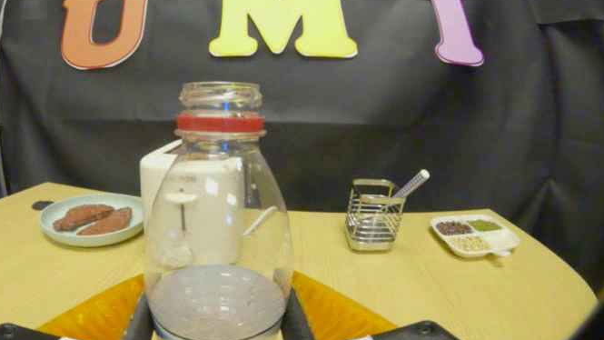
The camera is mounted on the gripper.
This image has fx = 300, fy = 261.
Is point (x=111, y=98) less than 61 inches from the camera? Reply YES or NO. YES
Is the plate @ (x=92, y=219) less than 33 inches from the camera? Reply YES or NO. YES
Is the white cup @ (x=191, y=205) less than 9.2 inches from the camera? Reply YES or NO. YES
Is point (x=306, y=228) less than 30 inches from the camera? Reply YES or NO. YES
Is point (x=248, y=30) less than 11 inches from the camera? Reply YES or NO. NO
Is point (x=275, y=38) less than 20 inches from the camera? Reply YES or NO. NO
